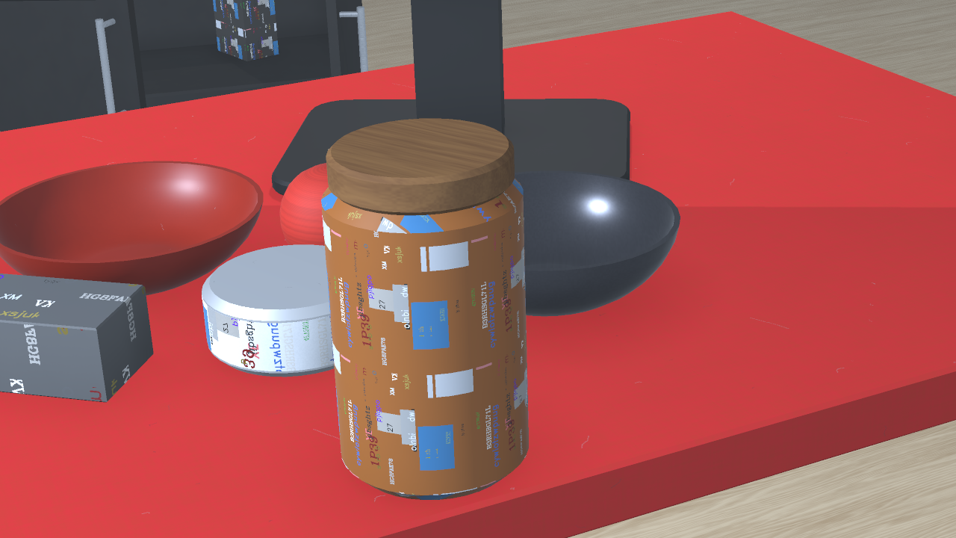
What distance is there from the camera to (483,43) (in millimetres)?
992

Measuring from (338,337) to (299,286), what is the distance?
12.9cm

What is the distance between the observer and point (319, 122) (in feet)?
3.452

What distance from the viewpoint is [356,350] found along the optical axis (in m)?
0.614

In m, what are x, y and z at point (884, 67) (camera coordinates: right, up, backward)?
(0.976, 0.483, -3.767)

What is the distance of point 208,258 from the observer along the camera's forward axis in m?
0.804

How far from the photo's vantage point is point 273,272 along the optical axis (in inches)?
30.07

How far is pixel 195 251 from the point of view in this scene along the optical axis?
2.598 feet

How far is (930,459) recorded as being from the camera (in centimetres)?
211.8

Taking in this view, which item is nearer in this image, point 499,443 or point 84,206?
point 499,443

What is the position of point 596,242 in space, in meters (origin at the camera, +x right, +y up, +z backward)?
(0.064, 0.014, -0.846)

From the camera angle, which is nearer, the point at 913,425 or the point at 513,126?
the point at 913,425

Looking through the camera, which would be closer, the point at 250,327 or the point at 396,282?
the point at 396,282

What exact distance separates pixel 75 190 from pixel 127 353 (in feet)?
0.628

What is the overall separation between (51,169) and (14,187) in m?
0.034

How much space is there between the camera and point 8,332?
0.718 metres

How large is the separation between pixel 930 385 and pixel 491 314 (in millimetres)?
237
